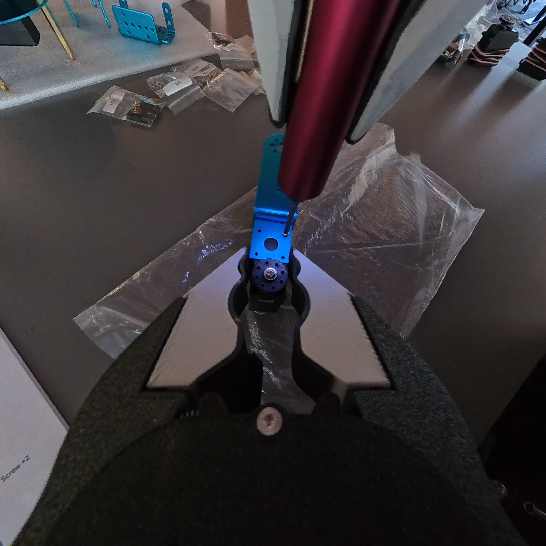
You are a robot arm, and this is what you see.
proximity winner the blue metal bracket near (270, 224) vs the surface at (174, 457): the surface at (174, 457)
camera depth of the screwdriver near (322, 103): 6.5 centimetres
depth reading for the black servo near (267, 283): 12.0 centimetres
